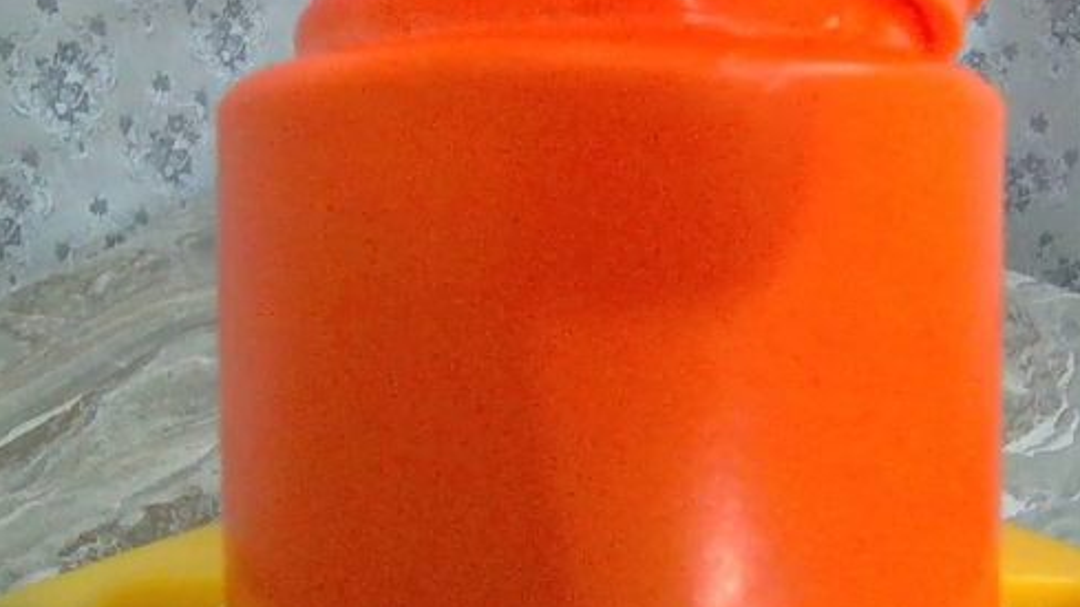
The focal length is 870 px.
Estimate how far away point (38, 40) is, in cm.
48.0
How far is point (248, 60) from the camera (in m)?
0.609
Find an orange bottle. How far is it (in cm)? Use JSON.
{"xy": [608, 239], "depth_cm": 4.6}
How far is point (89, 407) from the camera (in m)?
0.412
